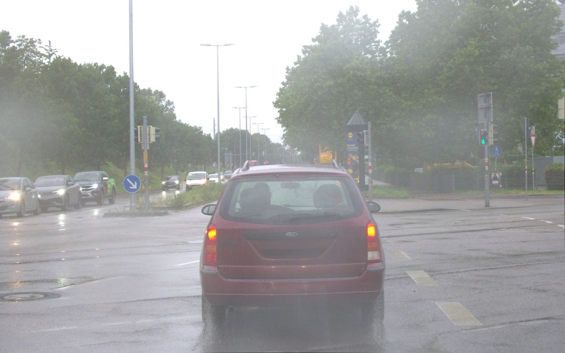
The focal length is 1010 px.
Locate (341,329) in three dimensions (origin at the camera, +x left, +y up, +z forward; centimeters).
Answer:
(-49, -126, 817)

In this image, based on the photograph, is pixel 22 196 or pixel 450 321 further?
pixel 22 196

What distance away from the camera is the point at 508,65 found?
67257 millimetres

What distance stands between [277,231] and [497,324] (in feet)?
8.72

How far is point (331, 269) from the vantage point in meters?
8.14

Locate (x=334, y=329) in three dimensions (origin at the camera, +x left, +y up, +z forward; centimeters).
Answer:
(-43, -126, 818)

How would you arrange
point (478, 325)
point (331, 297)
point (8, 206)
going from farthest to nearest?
point (8, 206) → point (478, 325) → point (331, 297)

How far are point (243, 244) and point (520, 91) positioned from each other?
61.9m

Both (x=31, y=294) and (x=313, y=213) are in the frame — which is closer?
(x=313, y=213)

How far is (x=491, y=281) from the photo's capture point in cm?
1281

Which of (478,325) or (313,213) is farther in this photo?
(478,325)

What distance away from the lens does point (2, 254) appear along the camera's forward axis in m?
17.8

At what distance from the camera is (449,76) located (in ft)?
236

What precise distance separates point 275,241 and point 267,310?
56 centimetres

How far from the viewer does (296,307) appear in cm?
813

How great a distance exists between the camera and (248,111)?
8.20 metres

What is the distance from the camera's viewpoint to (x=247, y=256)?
8.18 metres

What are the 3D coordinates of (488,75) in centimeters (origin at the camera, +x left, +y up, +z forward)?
(-1401, 651, 6801)

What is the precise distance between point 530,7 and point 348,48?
43.3ft

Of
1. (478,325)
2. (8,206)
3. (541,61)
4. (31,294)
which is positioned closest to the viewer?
(478,325)

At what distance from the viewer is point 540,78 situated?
221 ft

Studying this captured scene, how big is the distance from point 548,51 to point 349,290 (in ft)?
205

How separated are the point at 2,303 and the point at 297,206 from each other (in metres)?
4.85
